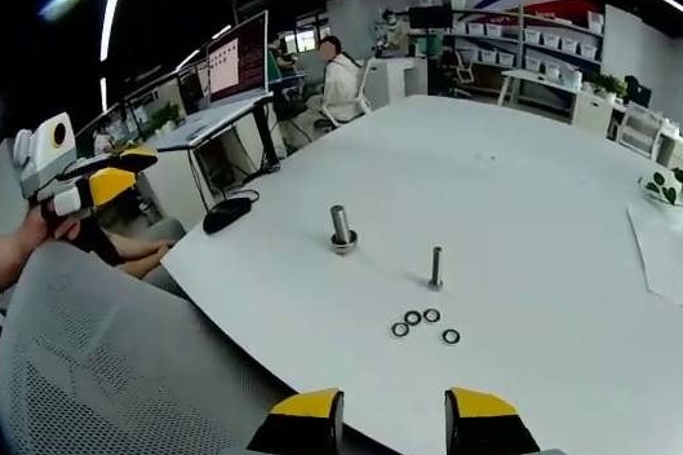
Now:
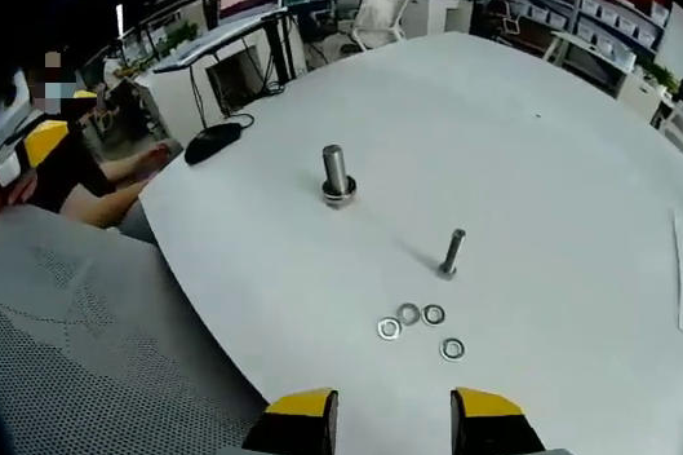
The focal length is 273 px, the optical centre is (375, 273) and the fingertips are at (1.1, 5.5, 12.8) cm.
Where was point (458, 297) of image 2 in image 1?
[449, 301]
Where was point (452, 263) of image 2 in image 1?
[438, 276]
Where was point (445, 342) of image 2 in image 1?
[444, 333]
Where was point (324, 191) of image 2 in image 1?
[333, 242]
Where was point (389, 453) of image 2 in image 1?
[413, 419]
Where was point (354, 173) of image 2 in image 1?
[354, 227]
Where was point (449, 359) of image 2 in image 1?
[449, 345]
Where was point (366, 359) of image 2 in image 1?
[383, 355]
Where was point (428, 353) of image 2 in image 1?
[431, 343]
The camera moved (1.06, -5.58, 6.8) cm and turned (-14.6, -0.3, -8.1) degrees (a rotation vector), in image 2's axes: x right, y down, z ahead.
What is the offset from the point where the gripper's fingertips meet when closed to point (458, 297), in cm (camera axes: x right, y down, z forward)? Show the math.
In image 1: (449, 301)
Lens distortion: small
With the camera's turn undone = (449, 301) rotated by (14.6, 0.3, 8.1) degrees = (451, 242)
Disparity in y = 242 − 297 = -55 px
Pixels from centre = 242 − 273 = -31 px
Depth = (focal length × move down − pixels from centre × move ahead) / disparity = (273 × (-5.58) − (-31) × 6.8) / (-55) = (-1523.34 − (-210.8)) / (-55) = -1312.54 / (-55) = 23.9 cm
Right of the camera ≈ 7.5 cm
Down from the camera ≈ 2.2 cm
Offset = (right, down, depth) − fingertips = (7.5, 2.2, 23.9) − (1.1, 5.5, 12.8) = (6.4, -3.3, 11.1) cm
Is that point where the fingertips would close? no
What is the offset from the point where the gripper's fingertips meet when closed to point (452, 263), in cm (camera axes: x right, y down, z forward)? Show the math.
In image 1: (438, 276)
Lens distortion: small
With the camera's turn undone = (438, 276) rotated by (14.6, 0.3, 8.1) degrees = (445, 215)
Disparity in y = 215 − 263 = -48 px
Pixels from centre = 215 − 273 = -58 px
Depth = (focal length × move down − pixels from centre × move ahead) / disparity = (273 × (-5.58) − (-58) × 6.8) / (-48) = (-1523.34 − (-394.4)) / (-48) = -1128.94 / (-48) = 23.5 cm
Right of the camera ≈ 6.8 cm
Down from the camera ≈ -1.0 cm
Offset = (right, down, depth) − fingertips = (6.8, -1.0, 23.5) − (1.1, 5.5, 12.8) = (5.7, -6.5, 10.7) cm
Is that point where the fingertips would close? no
